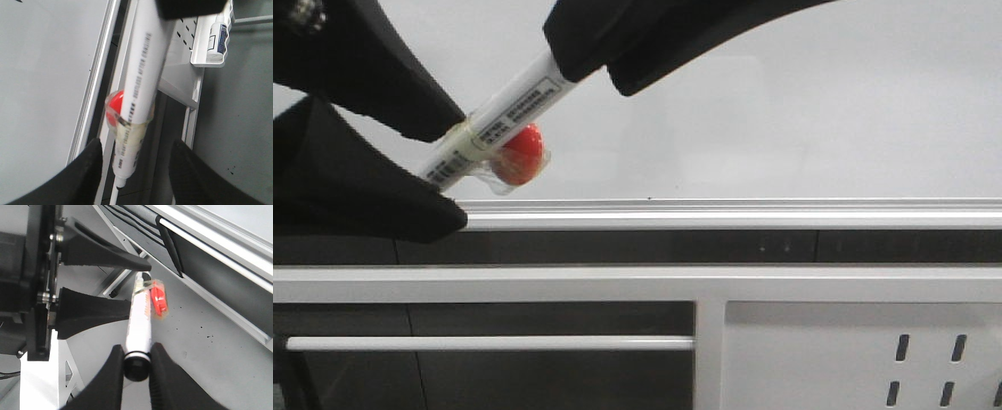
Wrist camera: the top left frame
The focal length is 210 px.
**Tell me the distance from the viewpoint to point (27, 89).**
Roughly 204 mm.

**Which is farther from the spot the photo was taken from, point (251, 160) or the small white bottle at (217, 36)?**
Point (251, 160) sits farther back.

**Of point (31, 102) and the pen at (143, 81), which one is farther from the camera?**
That would be point (31, 102).

**At what distance from the camera does point (173, 84) appear?**
It's 491 mm away.

**Quick sanity check: point (14, 7) more than 77 mm out from the camera? (Y/N)**
Y.

**Say the depth of point (253, 88).**
Roughly 908 mm from the viewpoint.

**How far from the camera would you say point (218, 13) is?**
Estimated at 66 mm.

